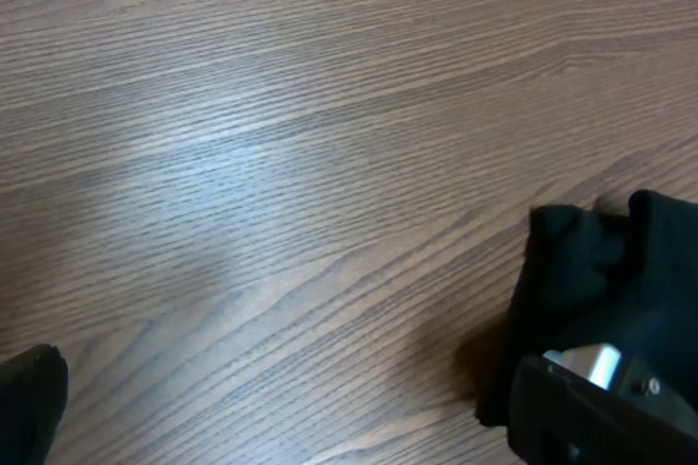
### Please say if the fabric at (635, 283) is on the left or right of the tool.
Right.

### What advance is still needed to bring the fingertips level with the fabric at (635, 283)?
~20.2 cm.

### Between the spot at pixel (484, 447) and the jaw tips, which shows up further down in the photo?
The spot at pixel (484, 447).

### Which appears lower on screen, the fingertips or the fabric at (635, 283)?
The fingertips.

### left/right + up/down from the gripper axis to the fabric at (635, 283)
Right: 24.4 cm, down: 12.3 cm.

